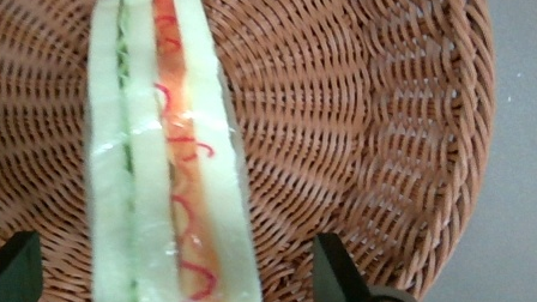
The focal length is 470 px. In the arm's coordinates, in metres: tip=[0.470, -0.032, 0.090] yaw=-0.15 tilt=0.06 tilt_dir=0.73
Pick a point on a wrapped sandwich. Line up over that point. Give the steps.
Wrapped sandwich: pixel (170, 197)
Spot straight below the gripper: (181, 242)
Gap right in the image: about -0.002 m
Gap up in the image: about 0.021 m
Image right, in the arm's axes = (cos(yaw), sin(yaw)) = (cos(-0.15), sin(-0.15)) = (0.989, -0.149)
Image up, in the arm's axes = (-sin(yaw), cos(yaw)) = (0.149, 0.989)
Move = gap right * image right + gap up * image up = -0.002 * (0.989, -0.149) + 0.021 * (0.149, 0.989) = (0.001, 0.021) m
Goal = tip + move = (0.470, -0.032) + (0.001, 0.021) = (0.471, -0.011) m
Length of the move = sqrt(0.001^2 + 0.021^2) = 0.021 m
Already lined up (within 0.02 m)? 0.021 >= 0.02, so no
